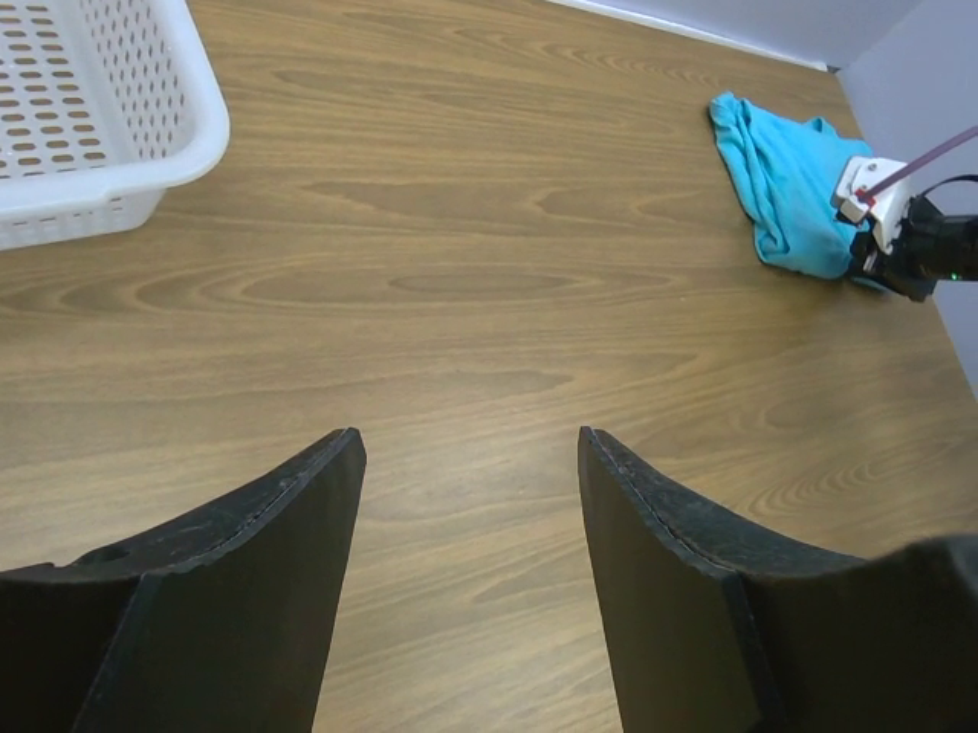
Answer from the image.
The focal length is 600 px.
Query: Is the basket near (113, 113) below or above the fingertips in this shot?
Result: above
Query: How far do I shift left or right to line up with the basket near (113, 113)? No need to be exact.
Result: left 218 mm
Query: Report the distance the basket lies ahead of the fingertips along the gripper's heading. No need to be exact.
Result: 260 mm
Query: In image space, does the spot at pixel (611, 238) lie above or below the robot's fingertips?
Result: above
